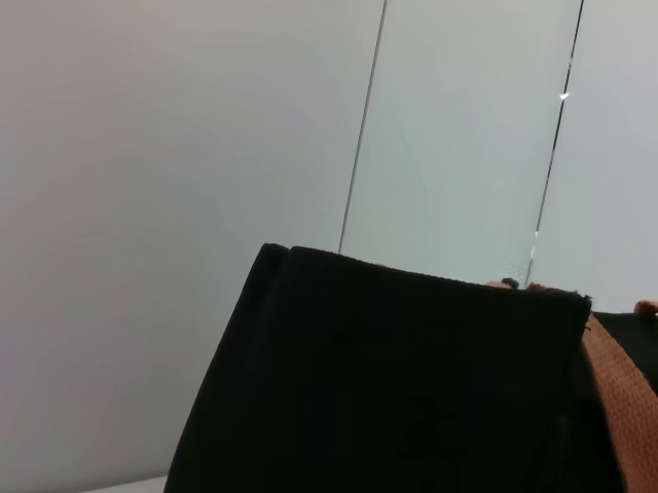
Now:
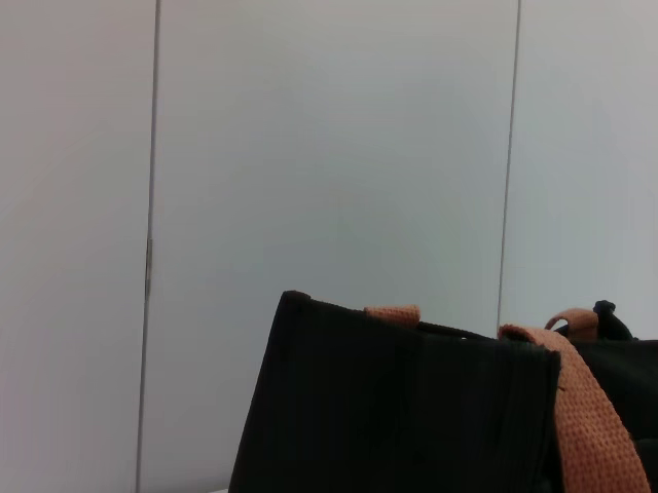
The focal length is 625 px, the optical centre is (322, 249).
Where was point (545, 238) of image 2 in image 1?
[393, 222]
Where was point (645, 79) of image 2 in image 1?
[516, 64]
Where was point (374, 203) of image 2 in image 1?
[183, 138]
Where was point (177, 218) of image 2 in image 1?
out of view
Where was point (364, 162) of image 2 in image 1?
[174, 78]
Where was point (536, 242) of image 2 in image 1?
[382, 225]
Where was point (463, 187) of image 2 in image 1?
[305, 141]
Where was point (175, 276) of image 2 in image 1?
out of view
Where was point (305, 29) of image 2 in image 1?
out of view
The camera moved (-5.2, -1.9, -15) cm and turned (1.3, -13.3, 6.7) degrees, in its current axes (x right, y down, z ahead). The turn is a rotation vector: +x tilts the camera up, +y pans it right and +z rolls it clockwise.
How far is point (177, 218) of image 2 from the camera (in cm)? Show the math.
Same point in image 1: out of view, so can't triangulate
Depth by eye ≈ 50.8 cm
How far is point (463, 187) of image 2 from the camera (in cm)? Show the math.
Same point in image 1: (305, 141)
Lens distortion: small
With the camera's turn undone = (305, 141) rotated by (-1.3, 13.3, -6.7) degrees = (439, 148)
Parallax in y = 148 − 187 = -39 px
Pixels from centre = 148 − 249 = -101 px
Depth = (focal length × move down − pixels from centre × move ahead) / parallax = (625 × (-1.9) − (-101) × (-15)) / (-39) = (-1187.5 − 1515) / (-39) = -2702.5 / (-39) = 69.3 cm
